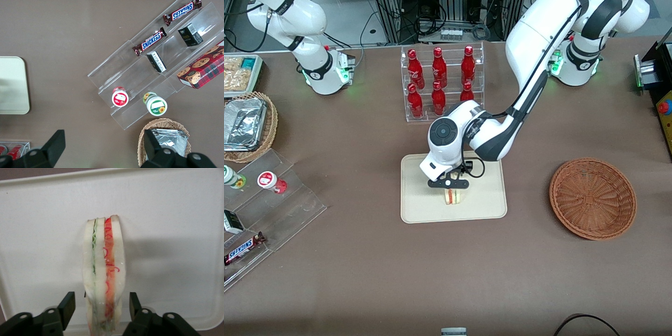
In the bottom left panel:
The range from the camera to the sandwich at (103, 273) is 14.6 cm.
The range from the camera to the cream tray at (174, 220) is 20.2 cm.
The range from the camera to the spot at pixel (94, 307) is 13.9 cm.
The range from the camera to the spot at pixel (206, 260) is 21.4 cm.
